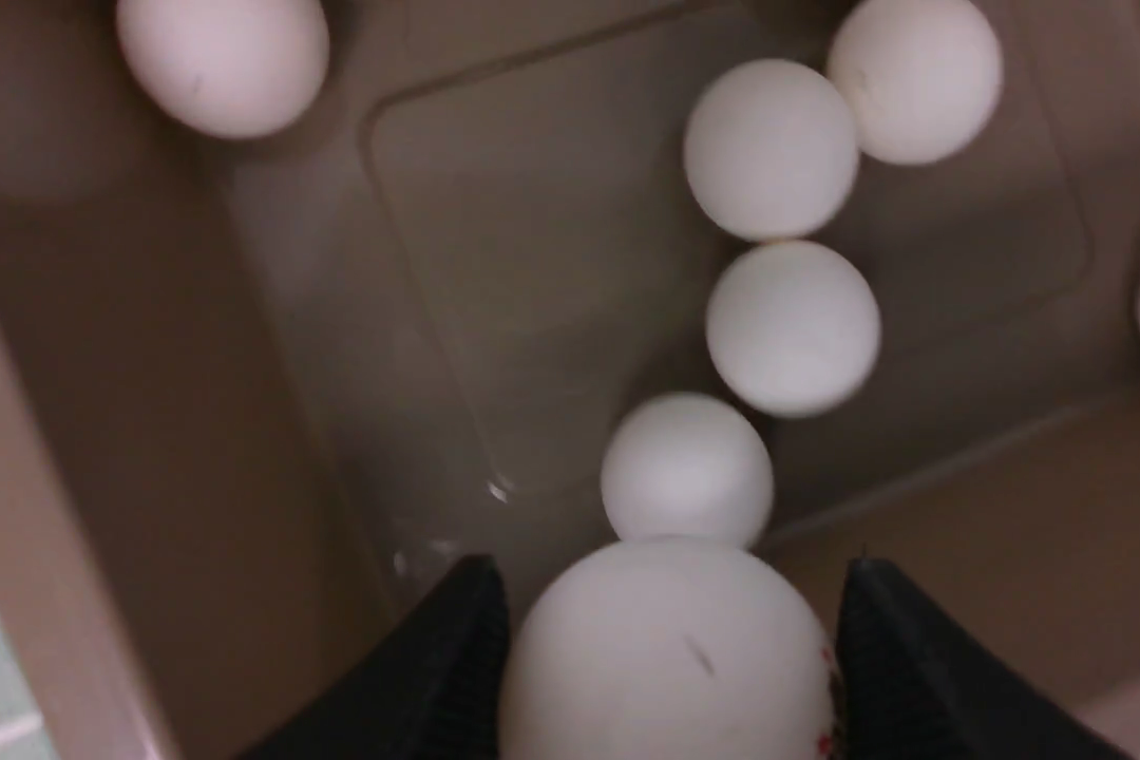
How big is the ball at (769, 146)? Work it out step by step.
True span ≈ 3.9 cm
Endpoints: (757, 60), (783, 238)
Span in the image = sqrt((783 - 757)^2 + (238 - 60)^2) = 180 px
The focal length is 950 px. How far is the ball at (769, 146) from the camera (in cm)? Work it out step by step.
Distance from the camera = focal length * true span / span in the image = 950 * 3.9 / 180 = 20.6 cm
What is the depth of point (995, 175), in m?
0.251
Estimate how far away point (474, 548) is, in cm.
22.7
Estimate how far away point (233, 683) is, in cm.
15.8
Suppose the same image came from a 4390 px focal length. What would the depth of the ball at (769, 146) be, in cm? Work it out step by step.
Distance from the camera = focal length * true span / span in the image = 4390 * 3.9 / 180 = 95.1 cm
